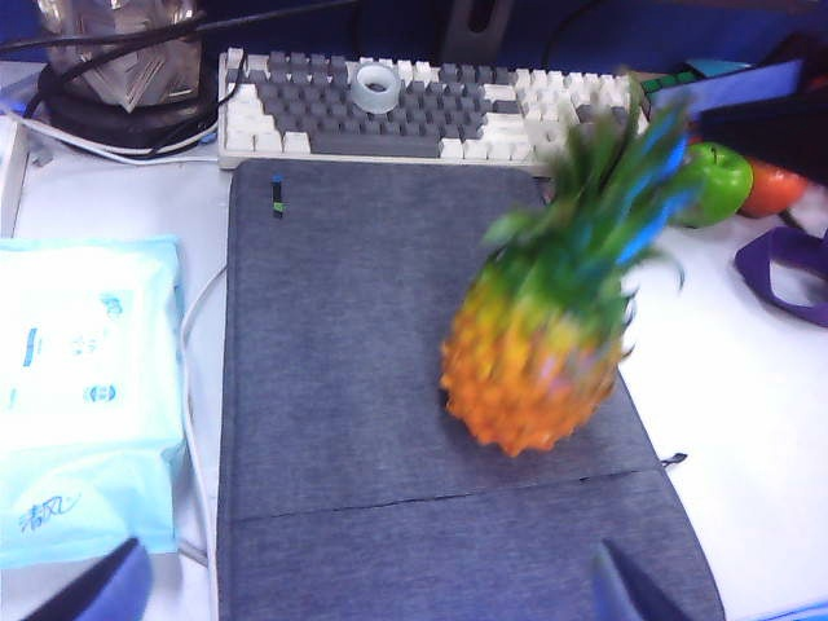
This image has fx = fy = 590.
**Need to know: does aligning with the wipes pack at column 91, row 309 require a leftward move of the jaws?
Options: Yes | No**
Yes

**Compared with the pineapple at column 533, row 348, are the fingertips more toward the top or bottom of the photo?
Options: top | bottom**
bottom

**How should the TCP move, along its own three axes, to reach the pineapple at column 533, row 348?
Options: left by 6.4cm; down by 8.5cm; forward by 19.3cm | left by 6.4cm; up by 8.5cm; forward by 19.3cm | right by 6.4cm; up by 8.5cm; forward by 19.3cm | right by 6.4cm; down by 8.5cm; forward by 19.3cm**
right by 6.4cm; down by 8.5cm; forward by 19.3cm

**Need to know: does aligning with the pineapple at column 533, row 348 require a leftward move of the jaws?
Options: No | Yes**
No

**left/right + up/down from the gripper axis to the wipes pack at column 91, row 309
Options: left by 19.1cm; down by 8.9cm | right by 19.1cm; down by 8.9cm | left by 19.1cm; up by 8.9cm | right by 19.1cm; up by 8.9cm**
left by 19.1cm; down by 8.9cm

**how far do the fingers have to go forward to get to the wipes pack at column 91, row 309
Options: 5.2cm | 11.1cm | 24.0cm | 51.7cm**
24.0cm

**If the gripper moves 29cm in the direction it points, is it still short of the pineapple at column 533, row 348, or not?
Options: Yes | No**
No

